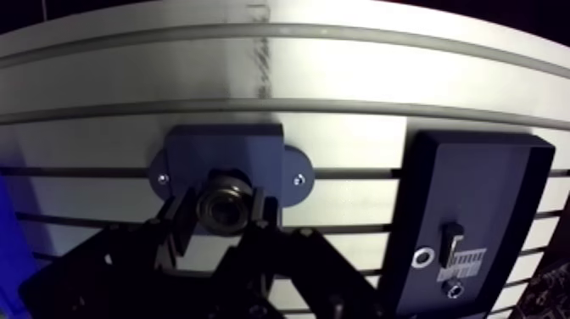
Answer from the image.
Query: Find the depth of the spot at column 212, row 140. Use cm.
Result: Its depth is about 19.6 cm.
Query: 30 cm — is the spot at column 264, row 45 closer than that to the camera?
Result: Yep.
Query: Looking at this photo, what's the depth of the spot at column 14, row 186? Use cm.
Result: The depth is 23.2 cm.
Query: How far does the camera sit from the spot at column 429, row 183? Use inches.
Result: Around 8.1 in.
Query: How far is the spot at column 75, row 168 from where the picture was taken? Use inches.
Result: I'd estimate 9.2 in.
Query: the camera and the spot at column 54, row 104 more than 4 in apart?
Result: Yep.
